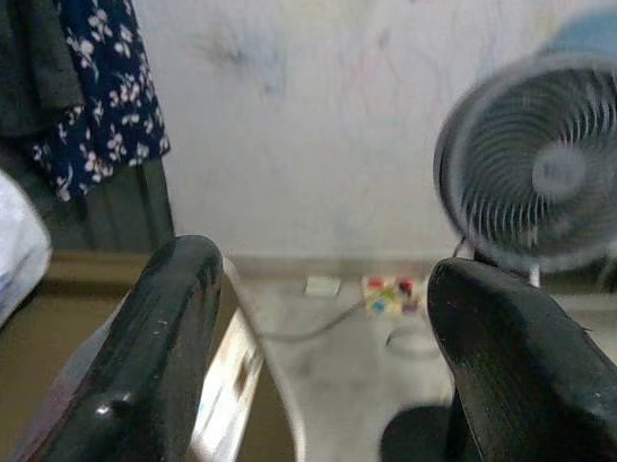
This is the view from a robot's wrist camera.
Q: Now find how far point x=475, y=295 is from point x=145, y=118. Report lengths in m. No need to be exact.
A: ~1.05 m
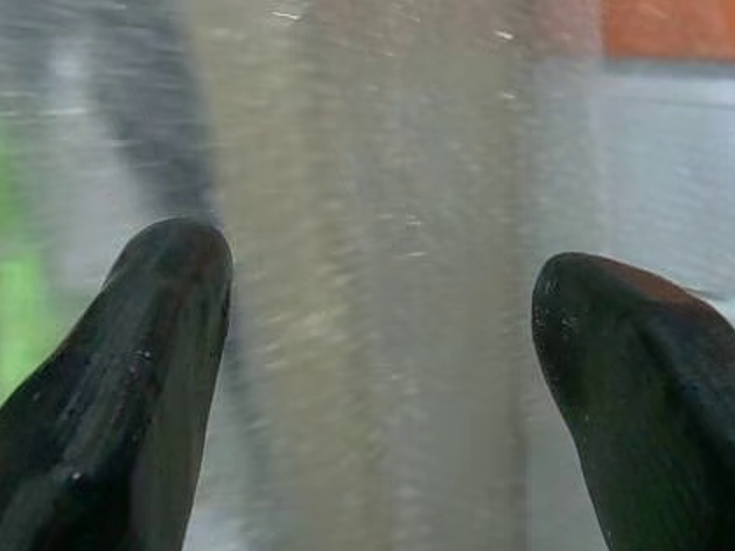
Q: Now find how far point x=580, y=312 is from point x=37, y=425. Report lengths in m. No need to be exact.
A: ~0.06 m
